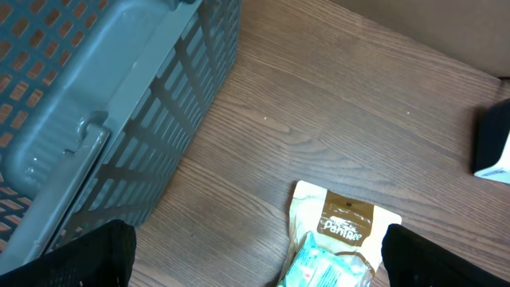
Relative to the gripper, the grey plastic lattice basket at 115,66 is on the left.
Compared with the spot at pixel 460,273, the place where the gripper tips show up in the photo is higher.
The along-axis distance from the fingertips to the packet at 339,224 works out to 196 millimetres.
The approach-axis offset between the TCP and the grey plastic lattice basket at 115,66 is 361 millimetres.
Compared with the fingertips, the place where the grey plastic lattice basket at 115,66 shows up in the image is higher.
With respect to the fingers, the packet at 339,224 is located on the right.
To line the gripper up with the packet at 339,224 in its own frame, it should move 113 millimetres to the right and 179 millimetres down.
